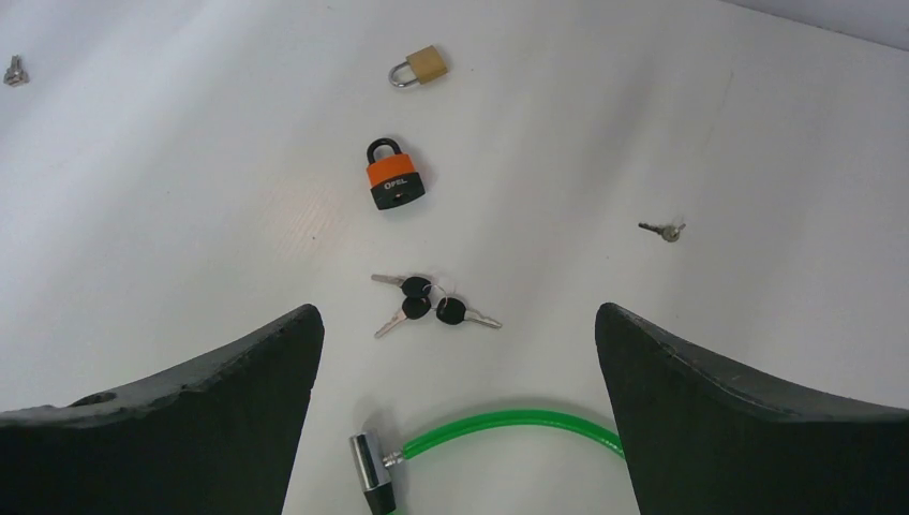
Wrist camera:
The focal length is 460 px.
Operator: From the camera's view, to which side is the gripper displaced from the lone small silver key at column 662, row 227, left or right?
A) left B) right
Robot: A
Operator: In a horizontally flipped copy of this photo, which side of the small brass padlock at column 421, row 67 would the lone small silver key at column 662, row 227 be on: right or left?
A) left B) right
Robot: A
